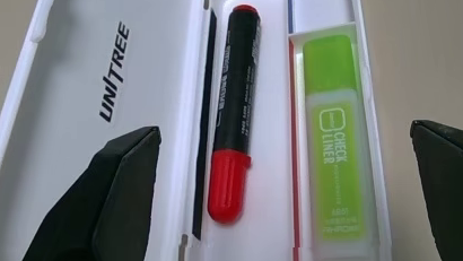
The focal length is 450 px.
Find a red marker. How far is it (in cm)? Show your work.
Position in the image: (228, 112)
Endpoints: (218, 113), (251, 116)
Size in the image = sqrt((251 - 218)^2 + (116 - 113)^2) = 33 px
Physical size: about 1.6 cm
Distance = focal length * physical size / size in the image = 450 * 1.6 / 33 = 21.8 cm
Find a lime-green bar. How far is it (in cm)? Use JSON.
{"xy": [334, 139], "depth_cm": 19.6}
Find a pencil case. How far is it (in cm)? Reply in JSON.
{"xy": [93, 63], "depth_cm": 19.1}
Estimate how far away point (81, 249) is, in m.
0.076
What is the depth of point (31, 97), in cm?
16.3
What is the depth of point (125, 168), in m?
0.097
